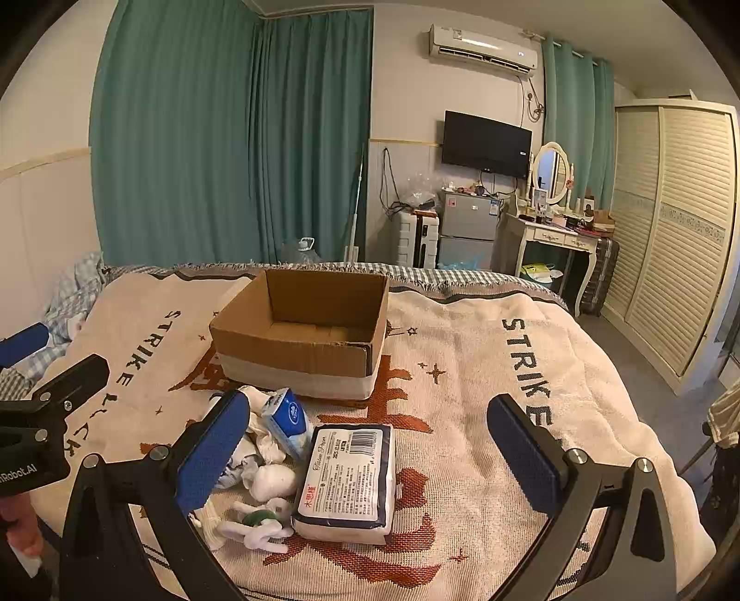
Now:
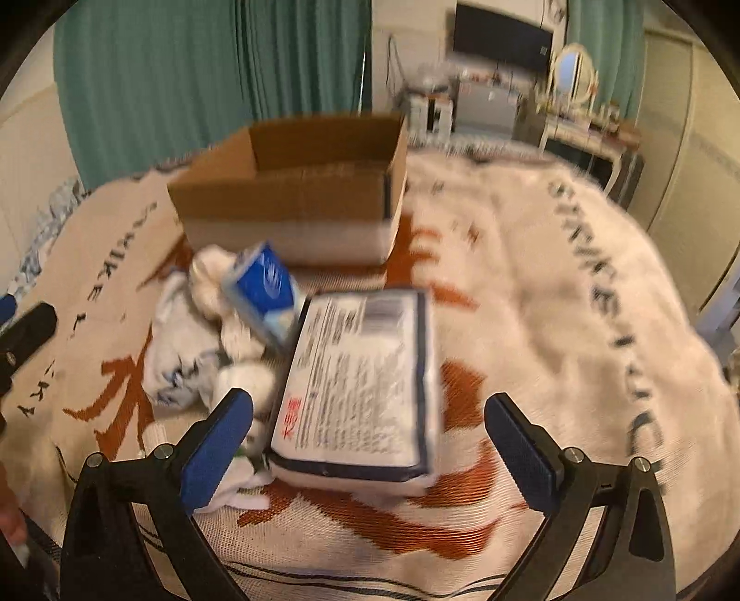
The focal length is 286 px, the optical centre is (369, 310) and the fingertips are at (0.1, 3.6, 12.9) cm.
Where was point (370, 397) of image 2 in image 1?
[354, 487]
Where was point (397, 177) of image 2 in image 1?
[377, 342]
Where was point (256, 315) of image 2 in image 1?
[284, 436]
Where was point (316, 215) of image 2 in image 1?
[320, 370]
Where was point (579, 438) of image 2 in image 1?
[503, 515]
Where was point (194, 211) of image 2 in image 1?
[230, 351]
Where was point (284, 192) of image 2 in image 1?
[299, 352]
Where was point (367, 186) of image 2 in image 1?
[356, 355]
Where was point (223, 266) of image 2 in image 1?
[260, 402]
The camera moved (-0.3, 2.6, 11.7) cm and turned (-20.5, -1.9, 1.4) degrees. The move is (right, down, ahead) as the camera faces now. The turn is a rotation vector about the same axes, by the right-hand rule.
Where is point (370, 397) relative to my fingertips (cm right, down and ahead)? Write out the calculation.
In image 1: (354, 487)
Lens distortion: too large to triangulate
Depth ≈ 12.6 cm
Right of the camera ≈ 0.0 cm
Down from the camera ≈ 4.0 cm
Offset = (right, down, depth) - fingertips = (0.0, 4.0, 12.6) - (0.1, 3.6, 12.9) = (-0.1, 0.4, -0.3) cm
If I closed now, would that point be between the fingertips? yes
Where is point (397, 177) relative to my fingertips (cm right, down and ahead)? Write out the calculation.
In image 1: (377, 342)
Lens distortion: too large to triangulate
Depth ≈ 22.1 cm
Right of the camera ≈ 2.3 cm
Down from the camera ≈ -11.2 cm
Offset = (right, down, depth) - fingertips = (2.3, -11.2, 22.1) - (0.1, 3.6, 12.9) = (2.2, -14.8, 9.2) cm
If I closed now, would that point be between the fingertips? no
